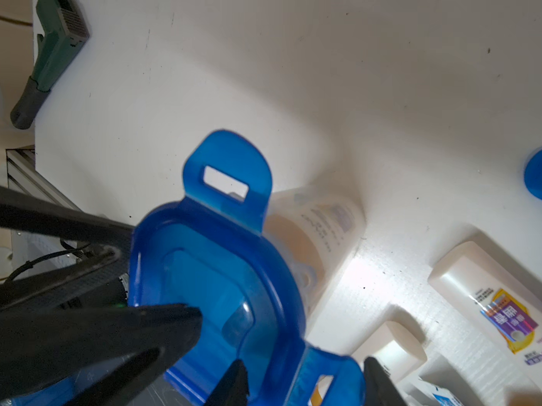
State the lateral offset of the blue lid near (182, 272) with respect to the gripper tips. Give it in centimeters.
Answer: For the blue lid near (182, 272): 4.7 centimeters left.
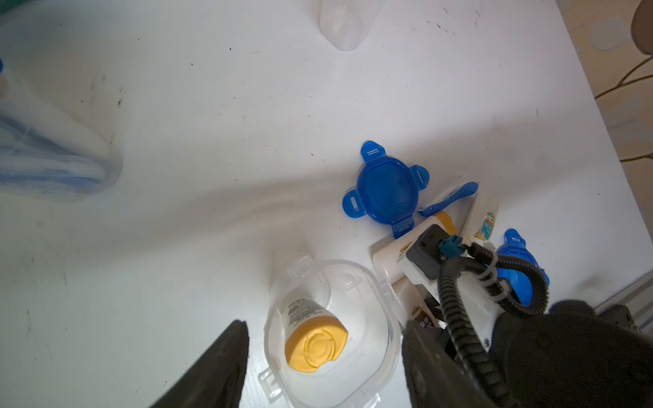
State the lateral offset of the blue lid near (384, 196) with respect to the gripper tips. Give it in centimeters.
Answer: For the blue lid near (384, 196): 7.7 centimeters right.
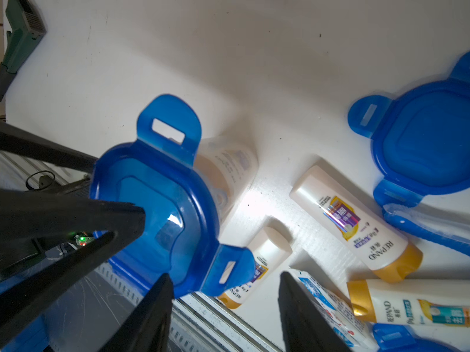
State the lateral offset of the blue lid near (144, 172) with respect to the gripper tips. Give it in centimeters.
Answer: For the blue lid near (144, 172): 4.2 centimeters left.
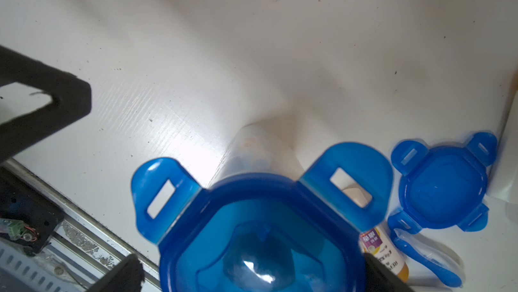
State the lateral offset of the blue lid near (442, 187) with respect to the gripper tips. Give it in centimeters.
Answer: For the blue lid near (442, 187): 20.9 centimeters right.
